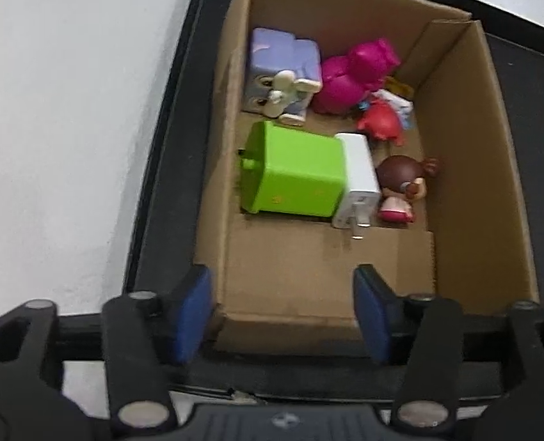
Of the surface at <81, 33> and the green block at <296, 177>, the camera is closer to the green block at <296, 177>.
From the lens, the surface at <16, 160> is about 0.271 metres away.
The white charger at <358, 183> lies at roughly 0.259 metres from the camera.
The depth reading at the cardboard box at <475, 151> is 0.264 metres.
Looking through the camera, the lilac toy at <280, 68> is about 0.269 metres away.
